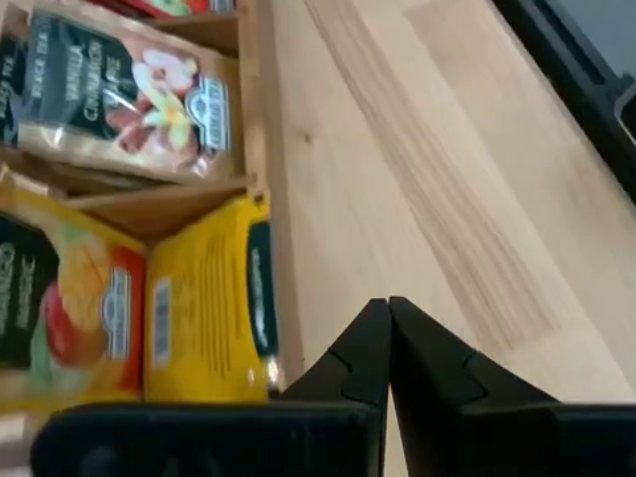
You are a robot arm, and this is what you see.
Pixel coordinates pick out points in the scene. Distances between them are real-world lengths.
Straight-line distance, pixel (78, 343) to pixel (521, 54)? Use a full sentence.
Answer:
The real-world distance between pixel (78, 343) and pixel (521, 54) is approximately 239 mm.
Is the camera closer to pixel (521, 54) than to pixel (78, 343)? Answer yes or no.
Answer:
No.
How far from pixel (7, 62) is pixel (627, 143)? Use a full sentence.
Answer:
In the real scene, pixel (627, 143) and pixel (7, 62) are separated by 248 mm, point to point.
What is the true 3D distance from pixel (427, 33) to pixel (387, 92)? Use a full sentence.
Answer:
Measured point to point, pixel (427, 33) and pixel (387, 92) are 44 mm apart.
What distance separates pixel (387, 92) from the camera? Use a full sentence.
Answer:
The estimated depth of pixel (387, 92) from the camera is 221 mm.
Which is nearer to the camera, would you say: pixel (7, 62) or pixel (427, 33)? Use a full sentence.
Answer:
Of pixel (7, 62) and pixel (427, 33), nearest the camera position is pixel (7, 62).
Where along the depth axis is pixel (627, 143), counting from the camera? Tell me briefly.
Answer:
The distance from the camera to pixel (627, 143) is 184 mm.
